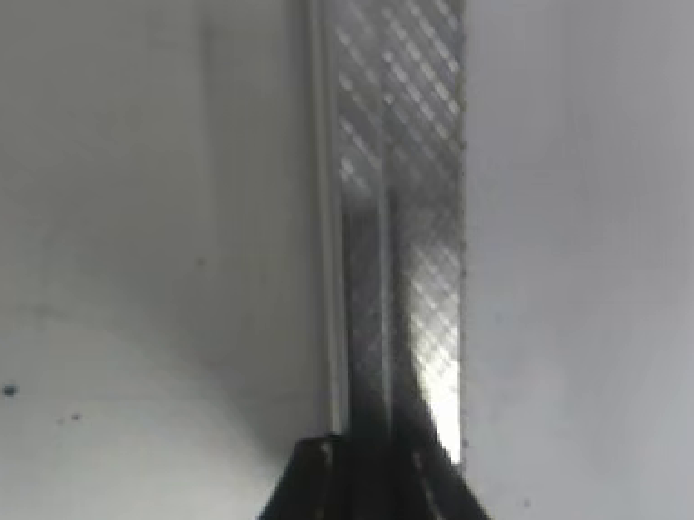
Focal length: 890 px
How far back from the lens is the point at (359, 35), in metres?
Roughly 0.103 metres
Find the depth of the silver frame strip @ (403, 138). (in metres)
Roughly 0.106 metres
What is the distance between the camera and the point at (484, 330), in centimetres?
Roughly 11.5 centimetres
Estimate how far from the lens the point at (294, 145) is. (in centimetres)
Roughly 10.9 centimetres
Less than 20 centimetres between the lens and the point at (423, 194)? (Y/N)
Y
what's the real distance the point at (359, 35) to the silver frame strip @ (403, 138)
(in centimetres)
Roughly 1.3 centimetres
